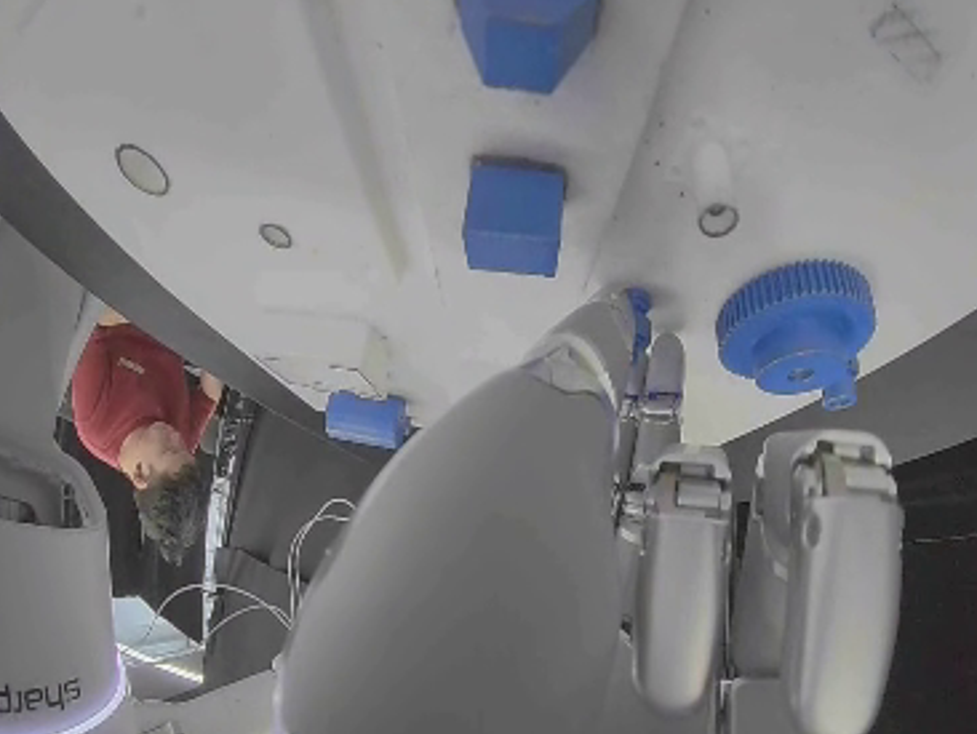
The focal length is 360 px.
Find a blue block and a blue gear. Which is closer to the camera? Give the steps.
Blue block: at (513, 209), depth: about 7.3 cm
Blue gear: at (794, 329), depth: about 9.9 cm
Depths: 7.3 < 9.9
Answer: blue block
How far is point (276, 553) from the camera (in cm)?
100.1
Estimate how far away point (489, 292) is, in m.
0.12
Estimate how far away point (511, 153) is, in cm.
7.4
